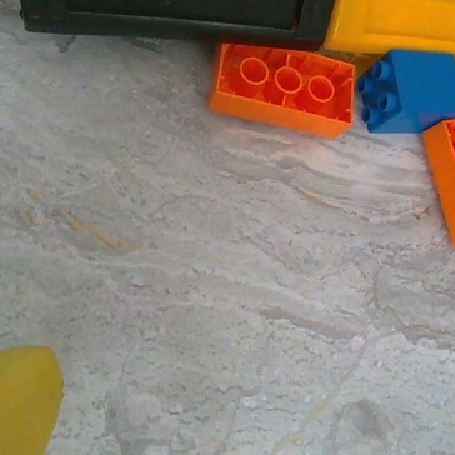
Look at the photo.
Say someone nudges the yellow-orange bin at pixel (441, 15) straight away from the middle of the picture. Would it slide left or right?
right
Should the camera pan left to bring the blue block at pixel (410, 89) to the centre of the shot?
no
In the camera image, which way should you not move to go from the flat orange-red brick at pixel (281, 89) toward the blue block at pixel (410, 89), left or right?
left
